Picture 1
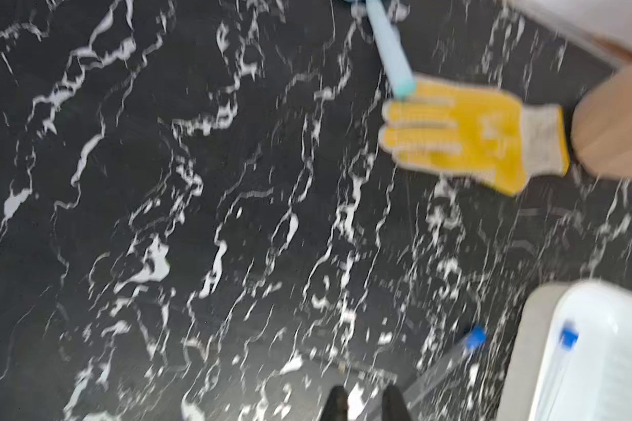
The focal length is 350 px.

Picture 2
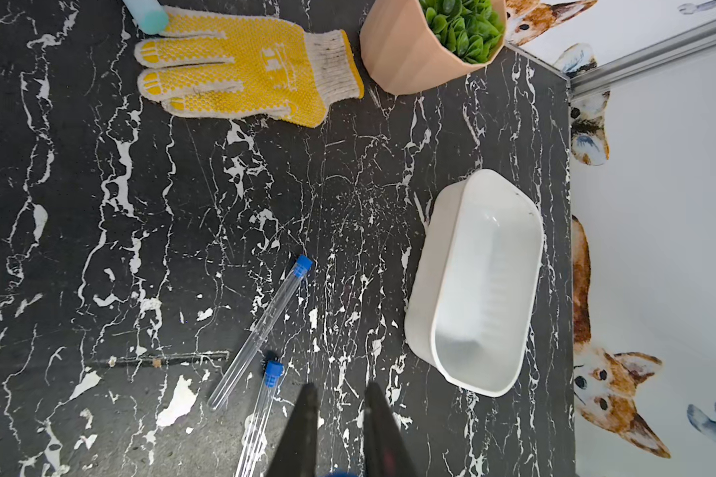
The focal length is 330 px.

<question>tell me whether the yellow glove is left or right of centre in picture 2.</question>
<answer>left</answer>
